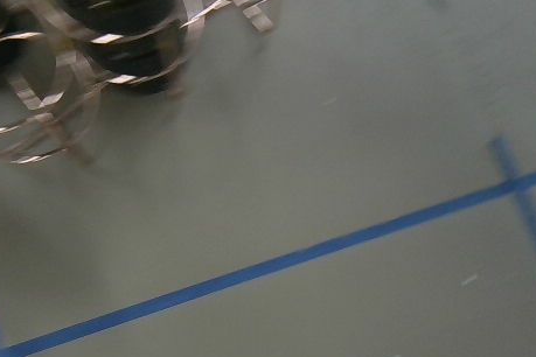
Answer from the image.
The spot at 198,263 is 0 millimeters above the table.
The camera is 390 millimeters above the table.
